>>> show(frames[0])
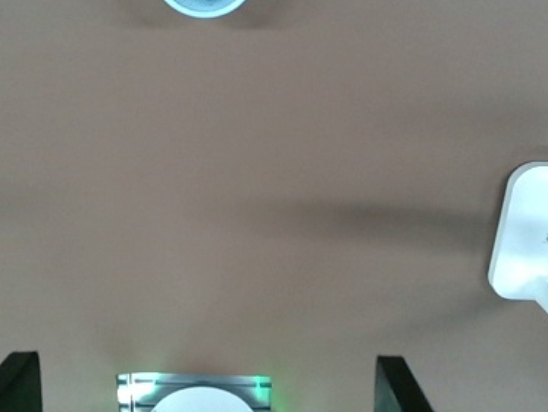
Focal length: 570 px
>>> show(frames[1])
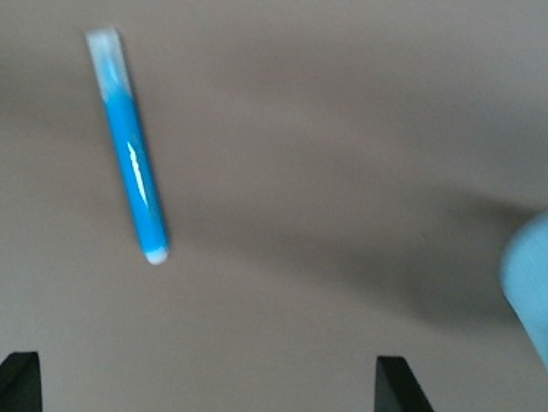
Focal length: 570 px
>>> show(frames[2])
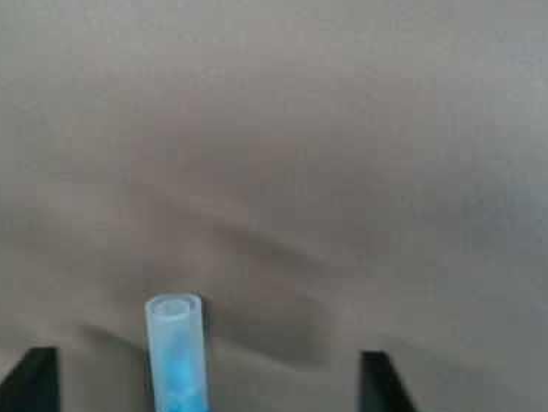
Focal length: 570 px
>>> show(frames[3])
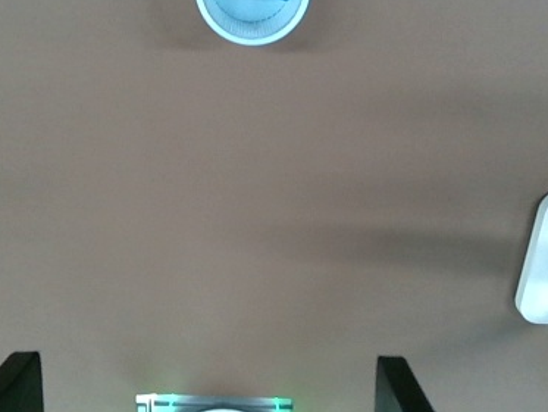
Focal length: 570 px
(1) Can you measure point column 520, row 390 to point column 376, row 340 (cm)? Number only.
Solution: 20.4
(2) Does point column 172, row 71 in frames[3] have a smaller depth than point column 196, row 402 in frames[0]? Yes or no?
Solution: yes
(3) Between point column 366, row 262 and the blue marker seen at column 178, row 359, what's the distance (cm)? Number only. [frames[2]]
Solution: 5.9
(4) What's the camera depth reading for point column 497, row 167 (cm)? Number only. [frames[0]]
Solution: 62.5
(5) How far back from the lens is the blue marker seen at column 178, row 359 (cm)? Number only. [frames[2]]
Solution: 16.2
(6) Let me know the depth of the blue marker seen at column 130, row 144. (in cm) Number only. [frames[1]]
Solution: 30.1
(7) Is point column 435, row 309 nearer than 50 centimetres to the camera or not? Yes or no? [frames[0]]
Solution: no
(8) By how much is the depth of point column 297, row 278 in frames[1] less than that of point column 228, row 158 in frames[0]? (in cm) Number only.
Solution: 26.2
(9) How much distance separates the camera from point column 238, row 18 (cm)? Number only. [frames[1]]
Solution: 27.9
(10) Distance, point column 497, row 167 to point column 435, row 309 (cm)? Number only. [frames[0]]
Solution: 18.9
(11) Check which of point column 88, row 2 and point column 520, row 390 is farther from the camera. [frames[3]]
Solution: point column 520, row 390
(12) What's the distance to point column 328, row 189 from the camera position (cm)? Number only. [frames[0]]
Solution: 62.9
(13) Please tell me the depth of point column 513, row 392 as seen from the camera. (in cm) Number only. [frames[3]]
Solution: 74.0
